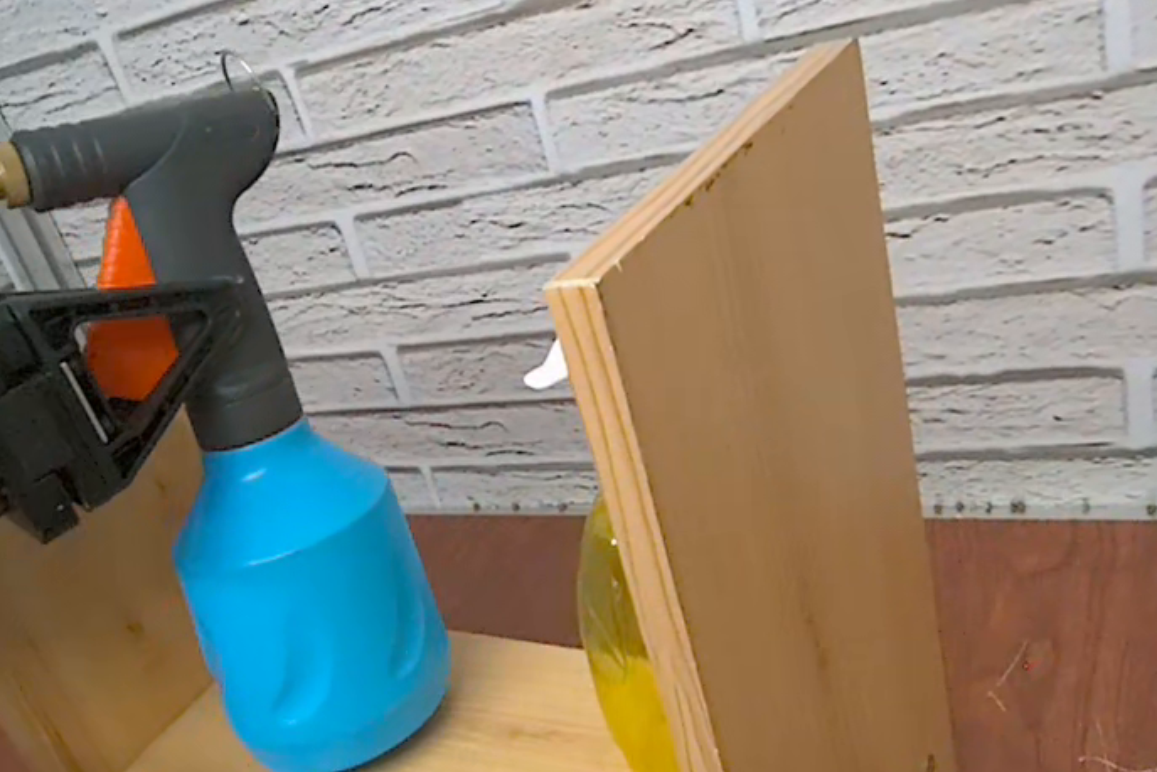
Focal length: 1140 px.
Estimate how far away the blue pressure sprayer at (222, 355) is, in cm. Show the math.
Real span ≈ 25.3 cm
Edge pixels: (103, 119), (414, 731)
Apparent span = sqrt((414 - 103)^2 + (731 - 119)^2) = 686 px
Distance = focal length * real span / apparent span = 1140 * 25.3 / 686 = 42.0 cm
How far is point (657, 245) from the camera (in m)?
0.227
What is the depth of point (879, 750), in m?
0.354
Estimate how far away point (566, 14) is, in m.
0.639
